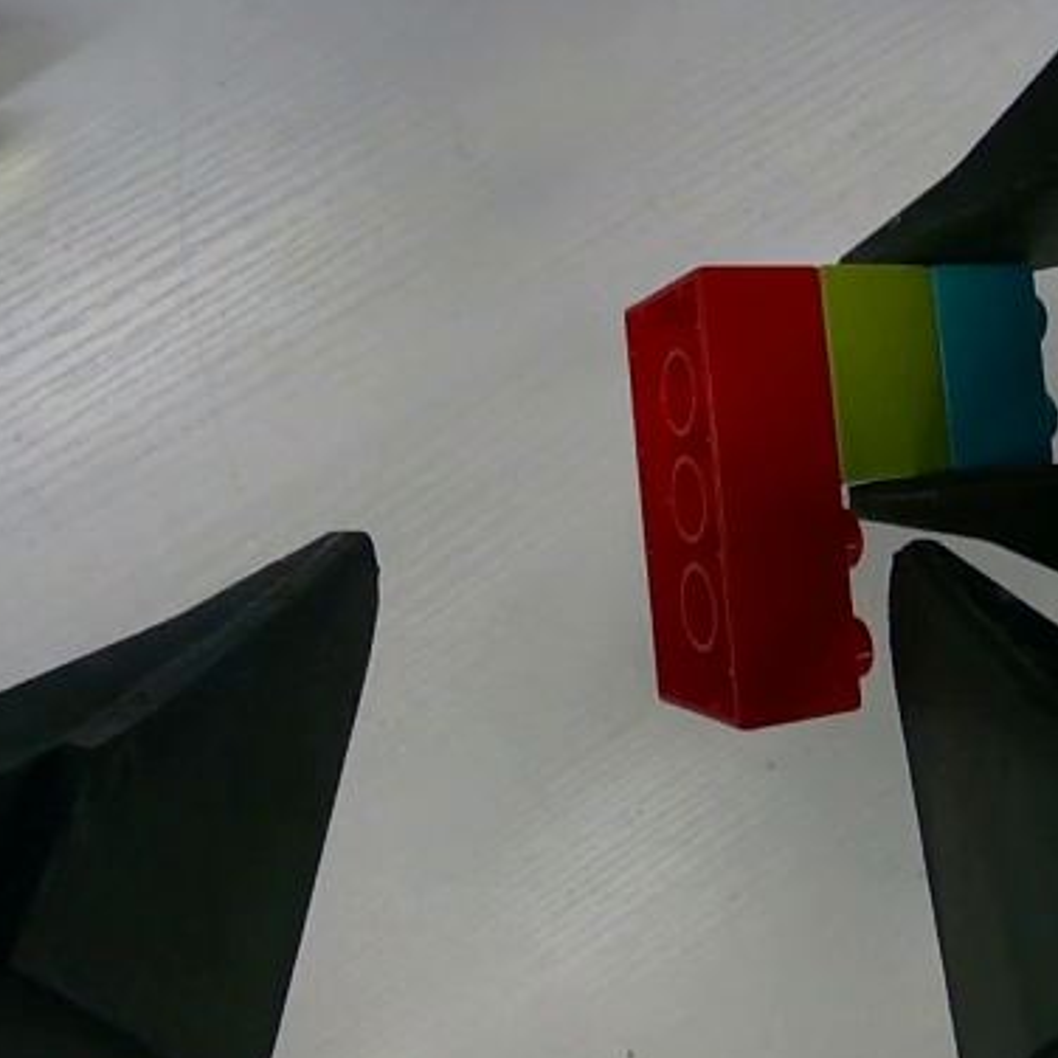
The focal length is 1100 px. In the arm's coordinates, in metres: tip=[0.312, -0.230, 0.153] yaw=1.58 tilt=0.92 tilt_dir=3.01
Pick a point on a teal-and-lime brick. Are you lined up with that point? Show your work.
Teal-and-lime brick: at (991, 313)
Where the gripper would land if lowered straight down: (549, 515)
Error right in the picture ≈ 0.057 m
Error up in the picture ≈ 0.036 m
Picture right, in the arm's axes = (cos(yaw), sin(yaw)) = (cos(1.58), sin(1.58)) = (-0.009, 1.000)
Picture up, in the arm's axes = (-sin(yaw), cos(yaw)) = (-1.000, -0.009)
Move = error right × picture right + error up × picture up = 0.057 × (-0.009, 1.000) + 0.036 × (-1.000, -0.009) = (-0.037, 0.057) m
Goal = tip + move = (0.312, -0.230) + (-0.037, 0.057) = (0.275, -0.173) m
Length of the move = √((-0.037)² + 0.057²) = 0.068 m
Lined up (within 0.02 m)? 0.068 ≥ 0.02, so no
